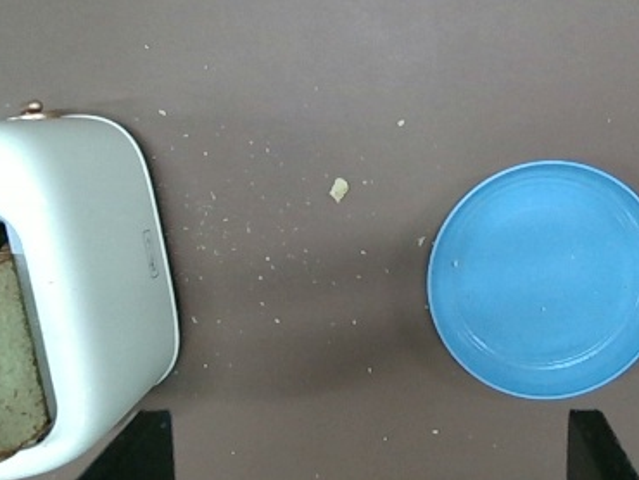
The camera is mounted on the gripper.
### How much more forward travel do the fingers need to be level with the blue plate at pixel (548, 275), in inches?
16 in

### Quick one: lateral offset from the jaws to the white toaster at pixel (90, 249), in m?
0.20 m to the left

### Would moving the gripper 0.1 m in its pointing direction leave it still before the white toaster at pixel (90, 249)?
Yes

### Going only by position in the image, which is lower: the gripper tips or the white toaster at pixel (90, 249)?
The gripper tips

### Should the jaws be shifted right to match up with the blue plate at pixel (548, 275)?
Yes

